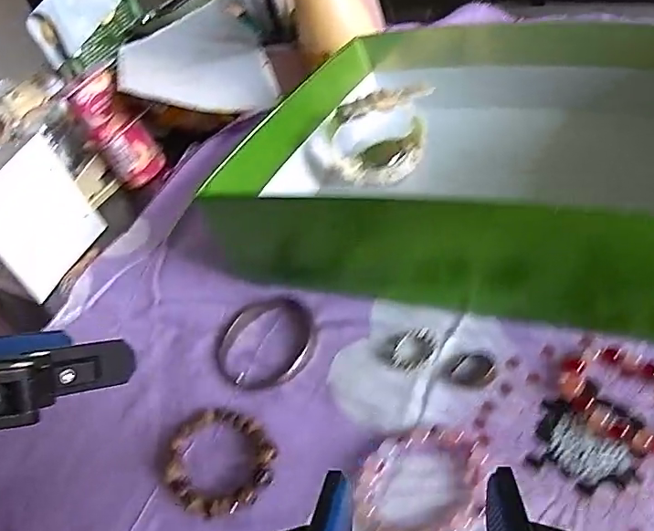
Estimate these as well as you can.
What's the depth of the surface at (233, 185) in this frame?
338 mm

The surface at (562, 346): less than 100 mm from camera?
no

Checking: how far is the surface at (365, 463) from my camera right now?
234 mm

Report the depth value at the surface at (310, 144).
396 mm

